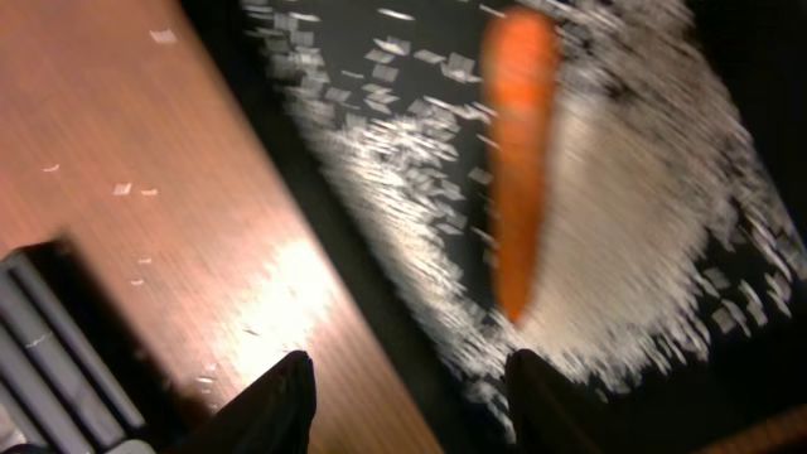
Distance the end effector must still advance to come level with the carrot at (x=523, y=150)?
108 mm

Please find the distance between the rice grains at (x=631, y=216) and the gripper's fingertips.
137 mm

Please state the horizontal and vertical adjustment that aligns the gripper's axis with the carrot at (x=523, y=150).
53 mm to the right / 23 mm up

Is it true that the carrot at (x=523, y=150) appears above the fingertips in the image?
yes

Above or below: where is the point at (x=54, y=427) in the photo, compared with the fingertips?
below

